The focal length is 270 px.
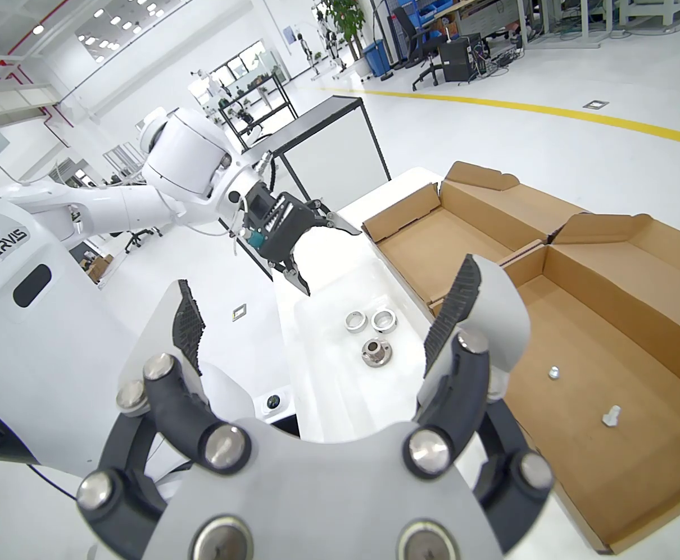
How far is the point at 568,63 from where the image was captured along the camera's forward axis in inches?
89.61

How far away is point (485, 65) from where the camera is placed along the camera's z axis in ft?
9.516

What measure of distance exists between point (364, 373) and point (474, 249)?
1.105 feet

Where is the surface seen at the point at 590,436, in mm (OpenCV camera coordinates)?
(294, 185, 310)

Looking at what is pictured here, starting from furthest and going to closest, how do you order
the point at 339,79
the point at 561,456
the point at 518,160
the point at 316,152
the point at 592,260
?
1. the point at 339,79
2. the point at 518,160
3. the point at 316,152
4. the point at 592,260
5. the point at 561,456

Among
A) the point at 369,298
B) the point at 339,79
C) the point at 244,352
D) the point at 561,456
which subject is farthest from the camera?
the point at 339,79

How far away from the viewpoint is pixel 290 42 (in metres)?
4.834

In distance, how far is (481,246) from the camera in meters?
0.562

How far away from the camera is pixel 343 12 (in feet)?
13.392

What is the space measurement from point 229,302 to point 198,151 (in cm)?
182.1

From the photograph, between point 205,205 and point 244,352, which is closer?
point 205,205

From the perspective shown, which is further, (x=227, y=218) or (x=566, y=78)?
(x=566, y=78)

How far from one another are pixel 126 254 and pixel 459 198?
208.08 inches

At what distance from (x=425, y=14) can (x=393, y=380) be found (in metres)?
5.410

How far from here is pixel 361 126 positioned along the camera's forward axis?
3.320 ft

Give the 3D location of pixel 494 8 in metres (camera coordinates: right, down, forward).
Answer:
(1.813, -3.160, 2.813)

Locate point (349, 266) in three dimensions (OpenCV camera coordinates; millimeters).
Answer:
(15, -31, 694)

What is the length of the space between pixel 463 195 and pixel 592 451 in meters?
0.499

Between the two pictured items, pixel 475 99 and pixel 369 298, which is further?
pixel 475 99

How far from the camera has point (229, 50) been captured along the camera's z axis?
4.658 m

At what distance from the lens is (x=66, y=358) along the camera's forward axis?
0.315 metres

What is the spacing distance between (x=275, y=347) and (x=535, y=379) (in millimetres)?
1299

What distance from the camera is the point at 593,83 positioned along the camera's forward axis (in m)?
1.914
